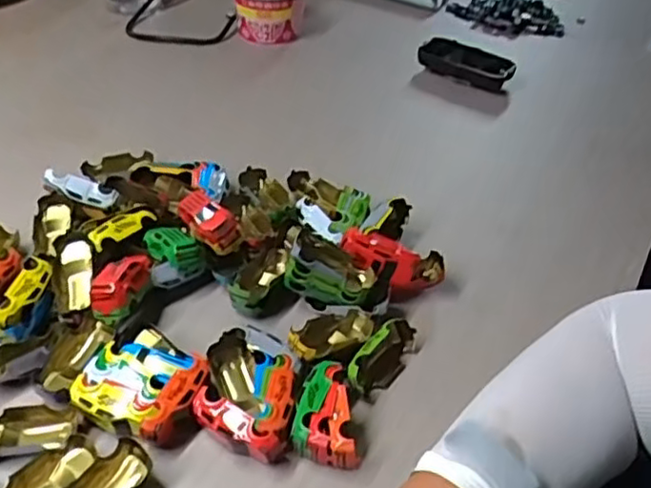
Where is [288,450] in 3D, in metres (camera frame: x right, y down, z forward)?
(-0.023, 0.130, 0.417)

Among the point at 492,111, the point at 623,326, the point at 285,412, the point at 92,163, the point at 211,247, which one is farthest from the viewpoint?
the point at 492,111

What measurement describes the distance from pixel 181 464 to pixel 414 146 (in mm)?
486

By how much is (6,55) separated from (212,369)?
55.5cm

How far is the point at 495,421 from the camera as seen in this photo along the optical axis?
1.139ft

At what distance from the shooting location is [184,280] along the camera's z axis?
0.51 metres

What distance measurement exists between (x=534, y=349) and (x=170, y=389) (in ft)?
0.75

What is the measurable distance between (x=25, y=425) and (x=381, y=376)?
23.6cm

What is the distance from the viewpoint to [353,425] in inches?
17.07

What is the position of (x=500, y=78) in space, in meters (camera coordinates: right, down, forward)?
(0.188, -0.178, 0.713)

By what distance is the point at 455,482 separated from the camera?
32.3 centimetres

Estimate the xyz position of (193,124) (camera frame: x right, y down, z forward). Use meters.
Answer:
(-0.176, -0.158, 0.880)

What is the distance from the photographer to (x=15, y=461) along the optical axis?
0.40m

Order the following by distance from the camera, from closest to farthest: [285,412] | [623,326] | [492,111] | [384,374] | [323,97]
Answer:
1. [623,326]
2. [285,412]
3. [384,374]
4. [492,111]
5. [323,97]

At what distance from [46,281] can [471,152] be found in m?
0.50

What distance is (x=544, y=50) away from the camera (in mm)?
784

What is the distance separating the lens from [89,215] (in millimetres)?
575

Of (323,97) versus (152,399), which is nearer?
(152,399)

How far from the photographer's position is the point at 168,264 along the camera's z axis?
505 millimetres

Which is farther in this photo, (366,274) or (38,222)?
(38,222)

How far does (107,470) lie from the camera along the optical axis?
0.40 m

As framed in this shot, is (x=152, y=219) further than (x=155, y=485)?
Yes

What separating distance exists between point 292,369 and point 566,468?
18.0 cm
